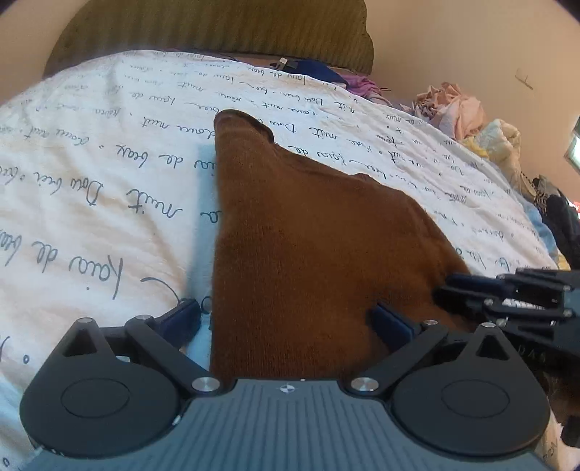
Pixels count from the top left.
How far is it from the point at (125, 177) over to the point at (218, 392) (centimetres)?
Somewhere around 19.4 centimetres.
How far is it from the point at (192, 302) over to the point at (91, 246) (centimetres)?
Somewhere around 8.0 centimetres.
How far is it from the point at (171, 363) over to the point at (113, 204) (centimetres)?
Somewhere around 14.7 centimetres.
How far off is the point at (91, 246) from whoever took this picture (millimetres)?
Roughly 138 millimetres from the viewpoint.
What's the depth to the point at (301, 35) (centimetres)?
Roughly 113.8 centimetres from the viewpoint.
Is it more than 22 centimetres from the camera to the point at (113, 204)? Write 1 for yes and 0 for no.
0
